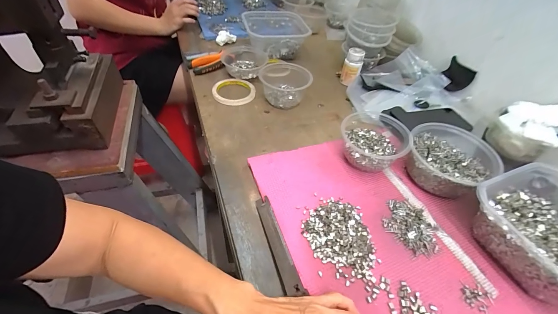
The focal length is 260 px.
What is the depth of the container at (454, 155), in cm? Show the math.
Edge pixels: (405, 162), (503, 163)
True size ≈ 16.5 cm
Apparent size = √((503 - 405)² + (163 - 162)²) = 98 px
Distance = focal length × true size / apparent size = 260 × 16.5 / 98 = 43.8 cm
